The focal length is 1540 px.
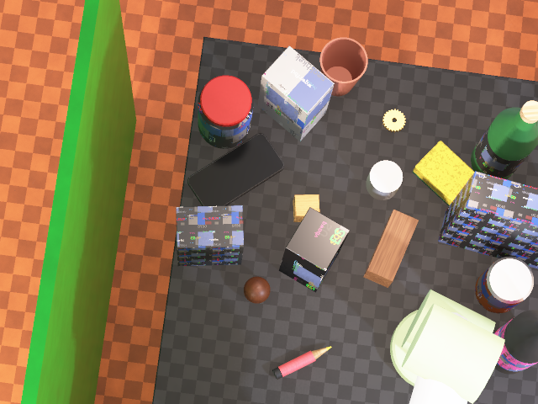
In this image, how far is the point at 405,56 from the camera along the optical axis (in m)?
3.221

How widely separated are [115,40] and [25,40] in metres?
0.748

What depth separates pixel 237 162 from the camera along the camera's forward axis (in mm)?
2504

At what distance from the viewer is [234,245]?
7.633 feet

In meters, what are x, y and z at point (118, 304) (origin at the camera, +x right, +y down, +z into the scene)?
(-0.301, 0.205, 3.080)

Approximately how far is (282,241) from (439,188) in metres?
0.268

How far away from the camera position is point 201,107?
2385 millimetres

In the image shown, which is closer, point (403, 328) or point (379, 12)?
point (403, 328)

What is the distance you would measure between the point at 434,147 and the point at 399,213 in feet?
0.438

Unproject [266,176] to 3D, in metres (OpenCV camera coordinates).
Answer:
(-0.005, -0.042, 2.501)

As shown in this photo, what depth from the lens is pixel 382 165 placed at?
246.4 cm

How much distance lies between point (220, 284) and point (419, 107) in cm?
44.4

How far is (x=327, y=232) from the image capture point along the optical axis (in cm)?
229.1

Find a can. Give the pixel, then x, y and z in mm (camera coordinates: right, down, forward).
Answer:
(504, 284), at (365, 128, 2376)

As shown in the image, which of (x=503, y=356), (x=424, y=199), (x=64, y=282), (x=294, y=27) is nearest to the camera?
(x=64, y=282)

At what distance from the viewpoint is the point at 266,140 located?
8.249ft

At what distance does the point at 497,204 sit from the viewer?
223.6 cm

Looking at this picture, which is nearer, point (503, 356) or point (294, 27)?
point (503, 356)
